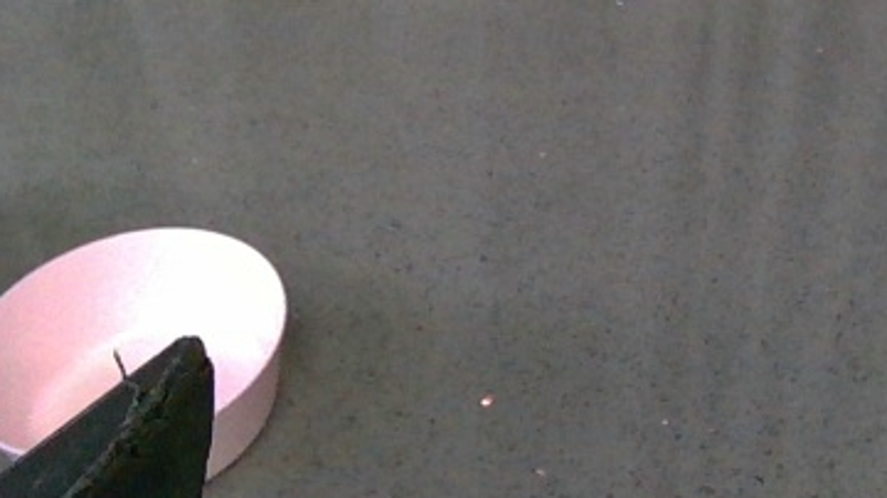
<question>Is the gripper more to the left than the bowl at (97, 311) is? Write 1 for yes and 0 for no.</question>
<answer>0</answer>
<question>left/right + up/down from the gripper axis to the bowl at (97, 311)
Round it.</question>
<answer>The sideways and vertical offset from the gripper's axis to the bowl at (97, 311) is 20 cm to the left and 20 cm down.</answer>
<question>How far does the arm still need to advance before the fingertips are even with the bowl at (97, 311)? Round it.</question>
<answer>Projected onto the approach axis, the distance from the fingertips to the bowl at (97, 311) comes to 25 cm.</answer>
